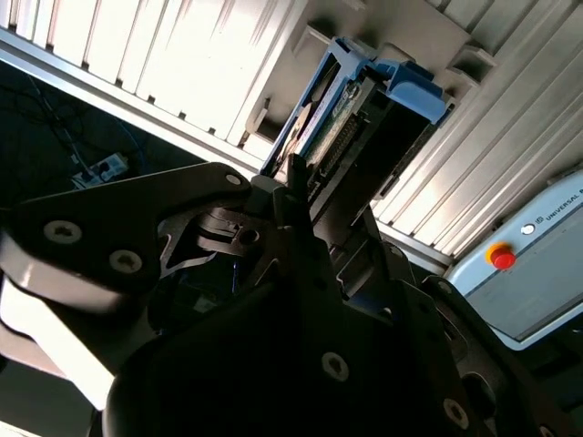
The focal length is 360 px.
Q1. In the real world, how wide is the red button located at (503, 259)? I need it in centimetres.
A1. 3.1 centimetres.

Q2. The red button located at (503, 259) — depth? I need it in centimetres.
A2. 48.4 centimetres.

